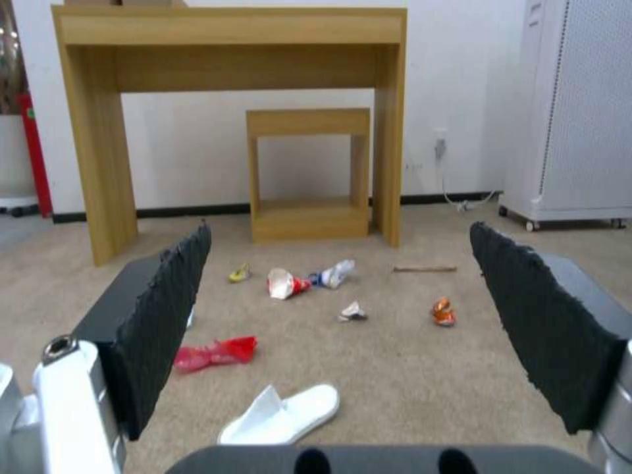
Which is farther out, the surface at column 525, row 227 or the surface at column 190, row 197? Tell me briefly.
Probably the surface at column 190, row 197.
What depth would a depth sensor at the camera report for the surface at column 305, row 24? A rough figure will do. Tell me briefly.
Estimated at 1.3 meters.
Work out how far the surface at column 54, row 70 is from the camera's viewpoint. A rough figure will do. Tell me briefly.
Depth: 1.7 meters.
